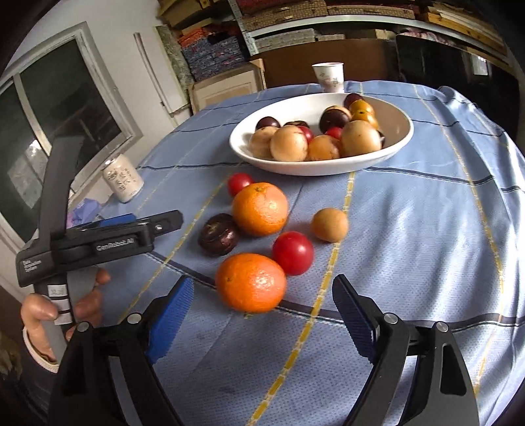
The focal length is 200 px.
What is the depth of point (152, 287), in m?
0.180
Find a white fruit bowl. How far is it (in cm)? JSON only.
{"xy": [396, 126], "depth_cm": 21.1}
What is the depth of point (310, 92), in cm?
45.5
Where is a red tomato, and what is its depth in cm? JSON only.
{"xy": [292, 250], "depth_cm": 13.5}
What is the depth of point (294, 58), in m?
0.950
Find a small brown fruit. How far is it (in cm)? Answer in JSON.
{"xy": [328, 222], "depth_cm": 14.7}
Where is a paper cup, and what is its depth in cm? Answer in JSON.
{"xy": [328, 73], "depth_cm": 34.7}
